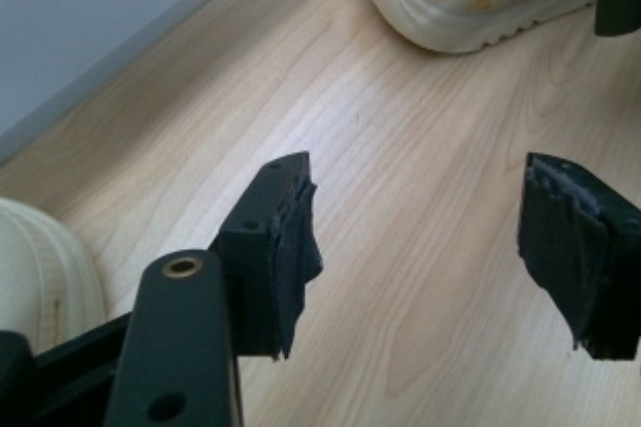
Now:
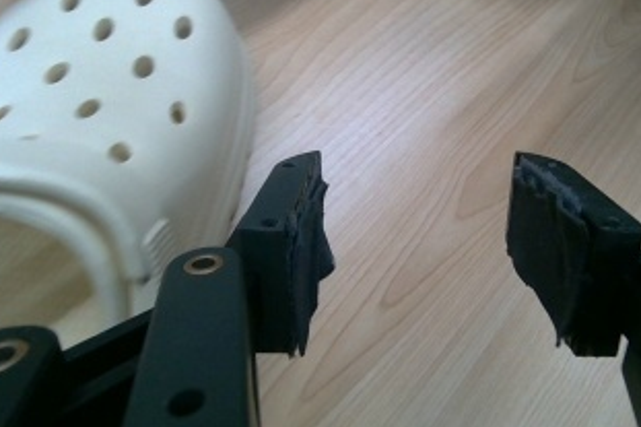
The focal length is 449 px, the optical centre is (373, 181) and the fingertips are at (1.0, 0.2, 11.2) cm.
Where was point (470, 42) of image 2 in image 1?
[381, 143]
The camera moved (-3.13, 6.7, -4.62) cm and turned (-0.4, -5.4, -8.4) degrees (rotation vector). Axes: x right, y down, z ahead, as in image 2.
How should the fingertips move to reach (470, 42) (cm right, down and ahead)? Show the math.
Same point in image 1: (381, 143)
Lens distortion: small
With the camera's turn undone = (381, 143) rotated by (0.4, 5.4, 8.4) degrees = (429, 144)
Shift in y = 144 - 42 = 102 px
Pixels from centre = 144 - 181 = -37 px
Depth = (focal length * move down - pixels from centre * move ahead) / shift = (449 * 6.7 - (-37) * (-4.62)) / 102 = (3008.3 - 170.94) / 102 = 2837.36 / 102 = 27.8 cm
Right of the camera = (x - centre x) * depth / focal length = (470 - 373) * 27.8 / 449 = 6.0 cm
Down from the camera = (y - centre y) * depth / focal length = (42 - 181) * 27.8 / 449 = -8.6 cm
Offset = (right, down, depth) - fingertips = (6.0, -8.6, 27.8) - (1.0, 0.2, 11.2) = (5.0, -8.8, 16.6) cm
Would the fingertips close on that exact spot? no
